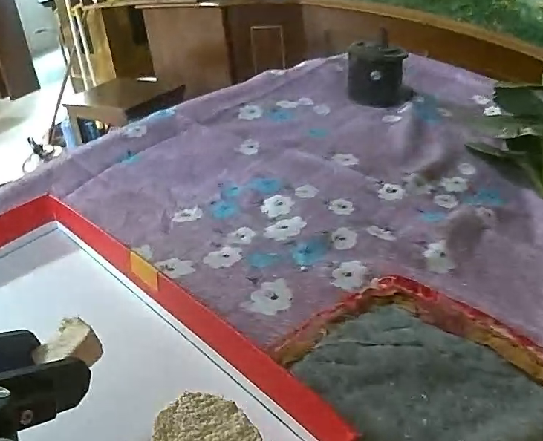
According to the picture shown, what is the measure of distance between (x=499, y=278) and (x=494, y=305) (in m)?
0.03

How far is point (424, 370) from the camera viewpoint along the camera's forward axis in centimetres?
19.2

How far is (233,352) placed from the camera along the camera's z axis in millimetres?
181

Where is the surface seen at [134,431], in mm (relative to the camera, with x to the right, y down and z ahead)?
(-54, 84, 163)

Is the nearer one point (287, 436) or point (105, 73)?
point (287, 436)

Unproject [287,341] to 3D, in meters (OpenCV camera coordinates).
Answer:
(0.008, 0.056, 0.209)

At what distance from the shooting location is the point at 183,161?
0.37 metres

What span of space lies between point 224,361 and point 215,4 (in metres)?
1.43

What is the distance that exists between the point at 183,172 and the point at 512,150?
28.7 cm

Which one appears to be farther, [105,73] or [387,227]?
[105,73]

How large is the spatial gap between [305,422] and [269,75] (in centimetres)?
45.0

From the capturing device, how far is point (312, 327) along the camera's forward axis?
21.5 cm

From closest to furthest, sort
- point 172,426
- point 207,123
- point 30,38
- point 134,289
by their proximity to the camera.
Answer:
point 172,426, point 134,289, point 207,123, point 30,38

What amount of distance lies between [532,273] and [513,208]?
0.260 feet

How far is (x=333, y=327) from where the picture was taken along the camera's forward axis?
0.21 metres

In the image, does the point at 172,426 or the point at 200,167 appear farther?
the point at 200,167

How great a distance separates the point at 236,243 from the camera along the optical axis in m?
0.28

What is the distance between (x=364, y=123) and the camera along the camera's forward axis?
437 millimetres

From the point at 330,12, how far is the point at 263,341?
134.2 cm

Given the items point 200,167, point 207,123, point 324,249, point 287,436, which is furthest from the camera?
point 207,123

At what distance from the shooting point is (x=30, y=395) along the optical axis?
0.376 ft

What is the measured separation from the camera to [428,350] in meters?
0.20

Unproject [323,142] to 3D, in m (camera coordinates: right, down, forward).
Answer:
(0.046, -0.069, 0.396)
